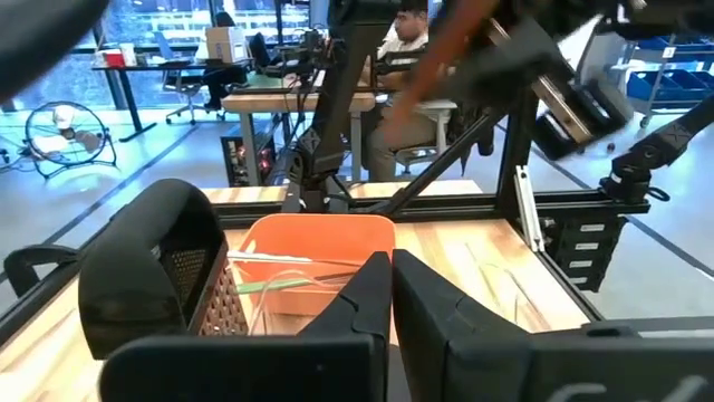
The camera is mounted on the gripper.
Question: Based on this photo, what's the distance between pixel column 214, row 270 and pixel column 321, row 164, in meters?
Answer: around 0.371 m

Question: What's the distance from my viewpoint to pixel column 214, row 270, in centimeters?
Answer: around 26.5 cm

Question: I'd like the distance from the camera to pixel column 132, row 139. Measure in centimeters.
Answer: around 412.5 cm

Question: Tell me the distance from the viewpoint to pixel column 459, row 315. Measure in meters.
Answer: around 0.066 m

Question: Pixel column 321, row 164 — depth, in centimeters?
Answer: around 61.5 cm

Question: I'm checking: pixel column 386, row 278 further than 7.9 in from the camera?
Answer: no

